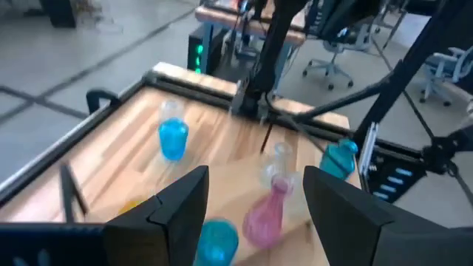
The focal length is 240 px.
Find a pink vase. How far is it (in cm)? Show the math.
Pixel: (263, 218)
Endpoints: (251, 208), (282, 214)
Span in the image = sqrt((282 - 251)^2 + (214 - 208)^2) = 32 px
Real span: about 5.4 cm
Distance = focal length * real span / span in the image = 240 * 5.4 / 32 = 40.5 cm
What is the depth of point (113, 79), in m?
2.347
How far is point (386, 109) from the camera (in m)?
0.671
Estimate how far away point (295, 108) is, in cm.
88.5
